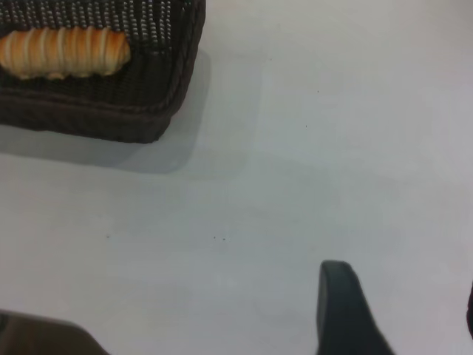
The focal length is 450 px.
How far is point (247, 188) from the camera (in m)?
0.488
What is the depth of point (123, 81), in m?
0.529
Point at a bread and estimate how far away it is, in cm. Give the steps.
Location: (60, 53)
Endpoints: (64, 28), (65, 75)
Size in pixels = √((65 − 64)² + (75 − 28)²) = 47 px
Actual size ≈ 5.0 cm
Depth = focal length × actual size ÷ size in pixels = 450 × 5.0 ÷ 47 = 47.9 cm
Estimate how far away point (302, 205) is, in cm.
48.0
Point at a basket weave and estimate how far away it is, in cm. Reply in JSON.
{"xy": [69, 109], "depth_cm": 41.0}
